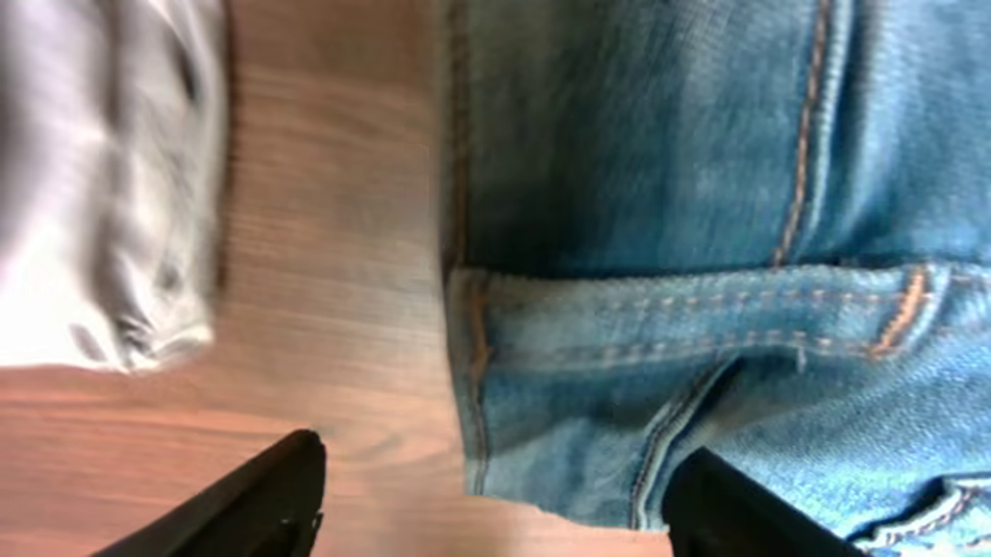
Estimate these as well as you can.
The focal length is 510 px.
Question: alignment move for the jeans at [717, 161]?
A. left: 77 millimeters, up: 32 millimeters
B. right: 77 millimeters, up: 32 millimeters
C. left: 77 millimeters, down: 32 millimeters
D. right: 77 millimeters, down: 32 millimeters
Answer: B. right: 77 millimeters, up: 32 millimeters

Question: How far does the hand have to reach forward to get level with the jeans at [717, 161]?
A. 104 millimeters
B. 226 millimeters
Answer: A. 104 millimeters

